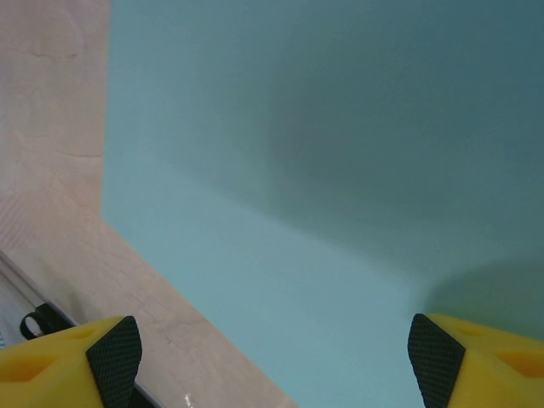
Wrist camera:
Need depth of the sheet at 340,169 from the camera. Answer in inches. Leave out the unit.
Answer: 4
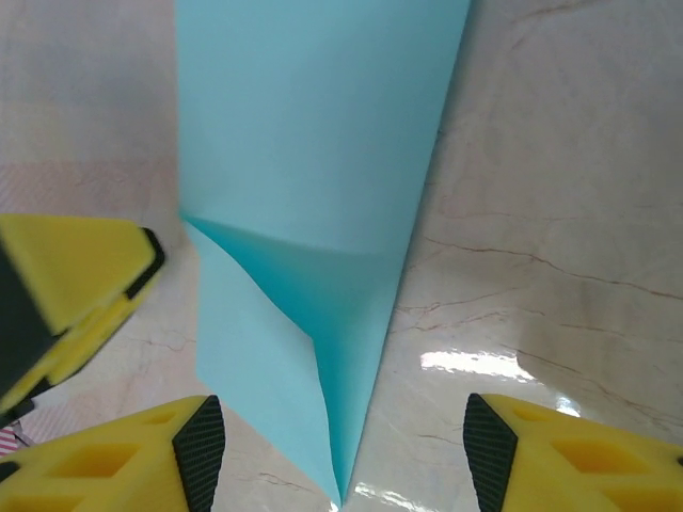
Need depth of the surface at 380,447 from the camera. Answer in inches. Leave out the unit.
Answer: 5
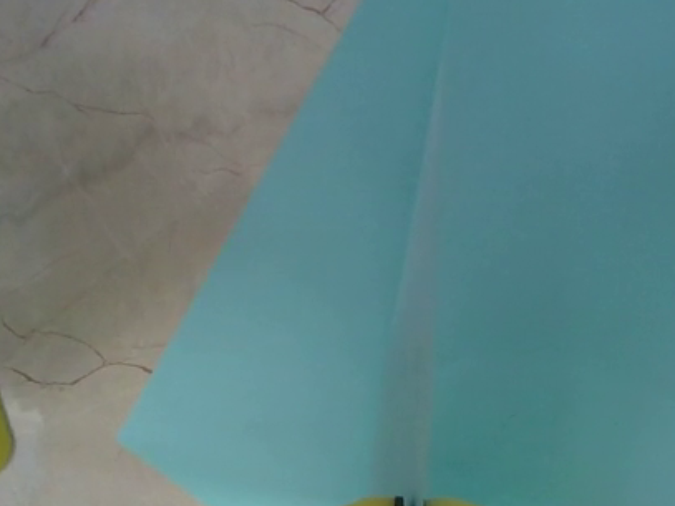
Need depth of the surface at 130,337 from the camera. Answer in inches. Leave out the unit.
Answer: 5
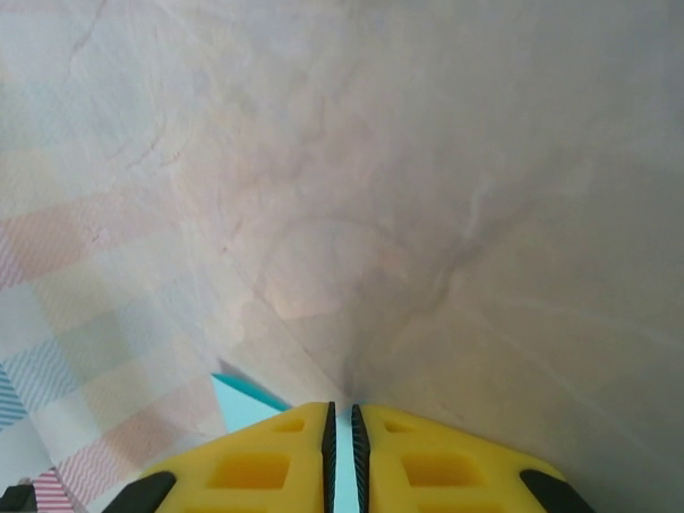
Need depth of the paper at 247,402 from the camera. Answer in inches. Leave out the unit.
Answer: 5
